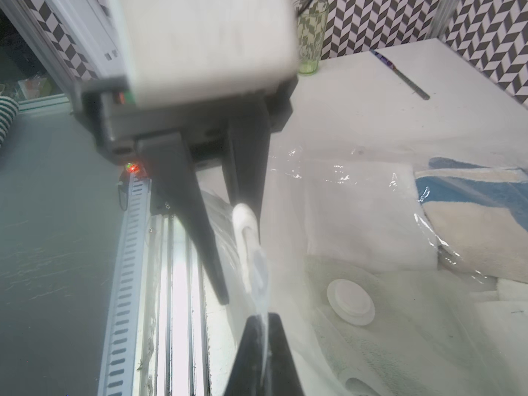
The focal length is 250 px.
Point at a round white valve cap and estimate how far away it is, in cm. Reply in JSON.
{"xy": [351, 302], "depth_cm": 31.2}
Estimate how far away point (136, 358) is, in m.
0.320
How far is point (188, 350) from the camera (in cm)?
32.1
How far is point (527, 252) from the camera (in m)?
0.319
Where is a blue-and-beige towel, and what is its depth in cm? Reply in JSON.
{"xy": [500, 230], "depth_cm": 33.8}
